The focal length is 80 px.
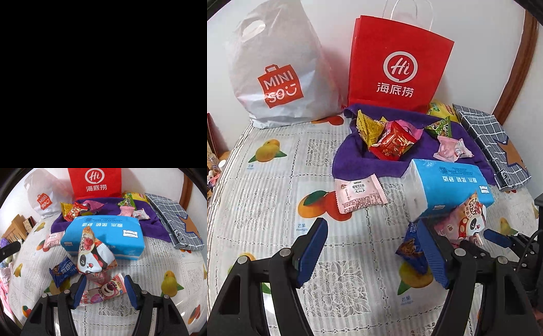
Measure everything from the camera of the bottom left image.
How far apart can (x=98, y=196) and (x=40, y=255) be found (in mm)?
344

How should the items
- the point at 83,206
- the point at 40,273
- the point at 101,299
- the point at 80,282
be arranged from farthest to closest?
the point at 83,206 → the point at 40,273 → the point at 101,299 → the point at 80,282

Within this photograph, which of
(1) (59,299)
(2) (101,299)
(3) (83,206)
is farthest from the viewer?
(3) (83,206)

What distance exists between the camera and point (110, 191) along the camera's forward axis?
266mm

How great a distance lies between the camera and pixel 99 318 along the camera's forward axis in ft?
0.353

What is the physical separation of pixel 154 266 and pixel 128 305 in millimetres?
102

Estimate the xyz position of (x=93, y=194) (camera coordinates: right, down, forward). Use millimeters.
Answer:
(-53, -287, 289)

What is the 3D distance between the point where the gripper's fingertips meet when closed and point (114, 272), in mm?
32

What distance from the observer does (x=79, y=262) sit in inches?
4.14

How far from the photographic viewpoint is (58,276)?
0.141 metres

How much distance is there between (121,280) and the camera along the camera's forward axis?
135 mm

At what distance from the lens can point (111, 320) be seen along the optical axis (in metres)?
0.105

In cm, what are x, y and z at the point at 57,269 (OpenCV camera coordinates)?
(-10.6, 3.1, 15.1)

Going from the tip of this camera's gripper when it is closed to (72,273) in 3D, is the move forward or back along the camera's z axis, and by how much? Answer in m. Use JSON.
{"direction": "forward", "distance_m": 0.021}

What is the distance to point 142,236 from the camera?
126 mm

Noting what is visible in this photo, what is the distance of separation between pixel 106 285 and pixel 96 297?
27 millimetres

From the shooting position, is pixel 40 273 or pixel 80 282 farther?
pixel 40 273

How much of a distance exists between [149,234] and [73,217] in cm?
22.3

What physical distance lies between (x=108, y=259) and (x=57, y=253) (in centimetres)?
16.2

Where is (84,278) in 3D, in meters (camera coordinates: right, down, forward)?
(-0.029, 0.032, 0.108)

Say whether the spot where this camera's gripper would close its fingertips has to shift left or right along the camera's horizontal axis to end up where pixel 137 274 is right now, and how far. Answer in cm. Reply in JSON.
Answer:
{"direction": "right", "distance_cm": 6.3}

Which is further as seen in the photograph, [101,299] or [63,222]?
[63,222]

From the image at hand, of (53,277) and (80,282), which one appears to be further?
(53,277)

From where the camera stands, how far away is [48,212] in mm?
310

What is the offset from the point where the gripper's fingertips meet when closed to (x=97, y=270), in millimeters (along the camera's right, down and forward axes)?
(-11, -17, -28)

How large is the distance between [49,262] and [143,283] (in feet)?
0.760

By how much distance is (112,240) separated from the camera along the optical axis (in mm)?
125
